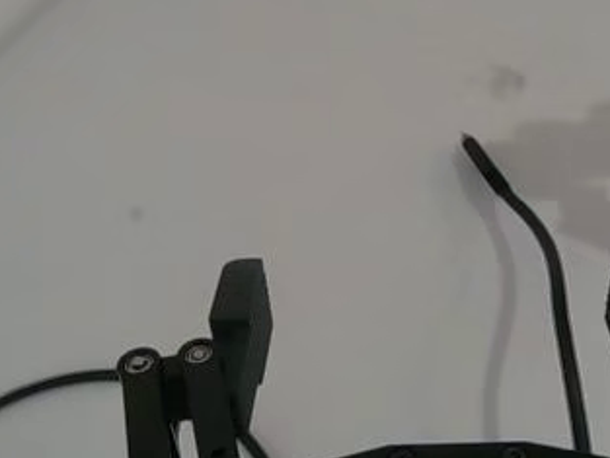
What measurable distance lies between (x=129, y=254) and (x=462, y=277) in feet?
0.517

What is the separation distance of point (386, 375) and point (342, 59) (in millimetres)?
212

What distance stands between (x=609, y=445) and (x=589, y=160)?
5.59 inches

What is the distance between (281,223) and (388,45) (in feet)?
0.476

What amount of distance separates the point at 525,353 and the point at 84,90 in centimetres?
29.8

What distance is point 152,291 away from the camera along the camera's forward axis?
357mm

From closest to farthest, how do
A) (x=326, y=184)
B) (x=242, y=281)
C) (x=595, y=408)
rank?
(x=242, y=281) < (x=595, y=408) < (x=326, y=184)

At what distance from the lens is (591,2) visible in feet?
1.413

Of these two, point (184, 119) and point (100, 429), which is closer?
point (100, 429)

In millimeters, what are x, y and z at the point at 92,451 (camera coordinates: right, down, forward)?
(-81, 86, 308)

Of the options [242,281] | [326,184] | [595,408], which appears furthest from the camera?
[326,184]

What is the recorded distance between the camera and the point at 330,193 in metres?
0.372

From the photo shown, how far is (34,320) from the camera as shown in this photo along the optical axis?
1.187 ft

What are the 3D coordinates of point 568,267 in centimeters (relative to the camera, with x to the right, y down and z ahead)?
(11.1, 1.7, 31.3)

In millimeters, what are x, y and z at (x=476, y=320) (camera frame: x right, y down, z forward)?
(70, 38, 308)

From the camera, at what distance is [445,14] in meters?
0.455

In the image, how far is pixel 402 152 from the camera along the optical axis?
0.382m

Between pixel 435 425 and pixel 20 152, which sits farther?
pixel 20 152

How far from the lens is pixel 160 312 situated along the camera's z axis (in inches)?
13.67

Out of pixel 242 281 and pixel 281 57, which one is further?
pixel 281 57

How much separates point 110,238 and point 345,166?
0.119 metres

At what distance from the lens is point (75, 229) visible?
39.4 cm

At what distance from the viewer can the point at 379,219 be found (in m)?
0.355
